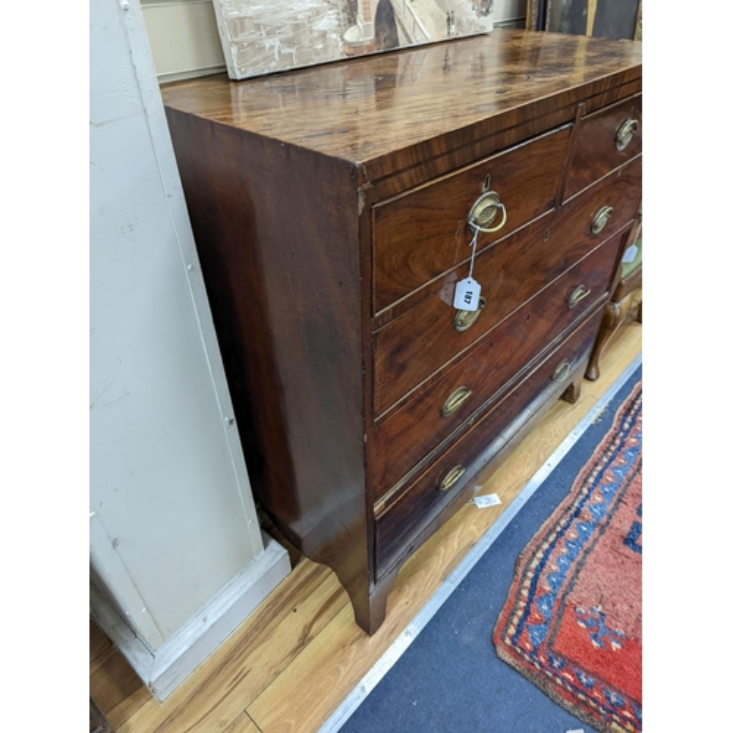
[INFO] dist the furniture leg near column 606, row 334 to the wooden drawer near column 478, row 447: 0.76 m
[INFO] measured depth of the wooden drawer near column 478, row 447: 1.64 m
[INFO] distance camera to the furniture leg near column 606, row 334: 2.16 m
